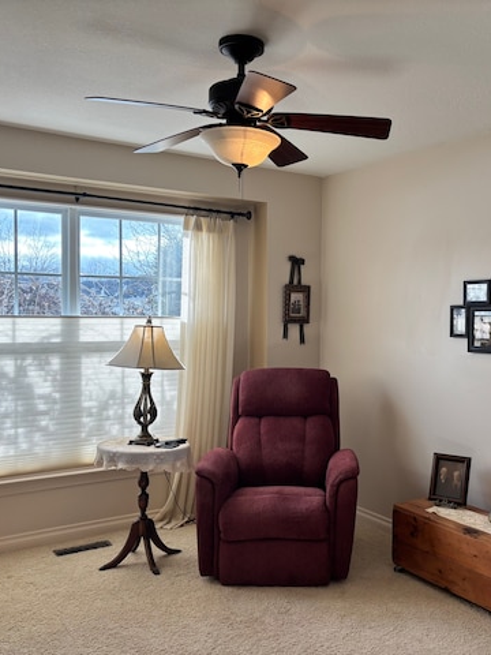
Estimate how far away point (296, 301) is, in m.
4.957
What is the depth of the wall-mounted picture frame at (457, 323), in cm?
397.1
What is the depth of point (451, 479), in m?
3.809
